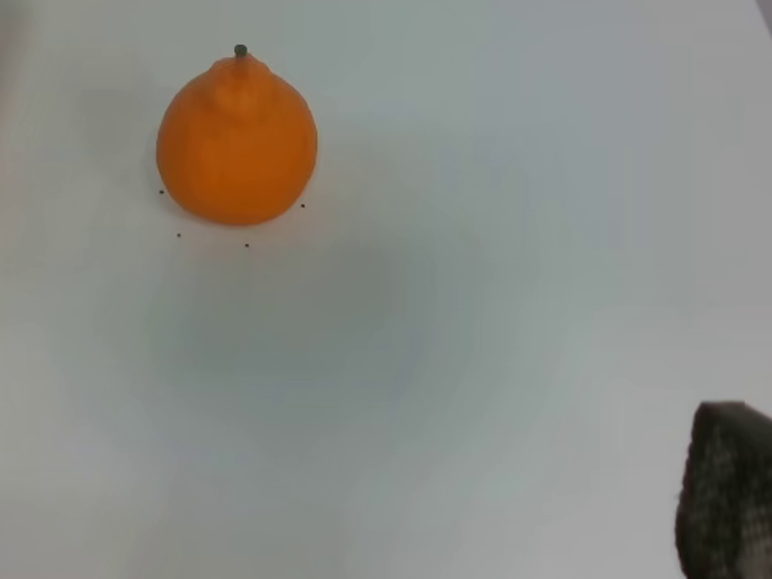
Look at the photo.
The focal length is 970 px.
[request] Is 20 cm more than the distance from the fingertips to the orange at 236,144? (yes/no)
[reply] No
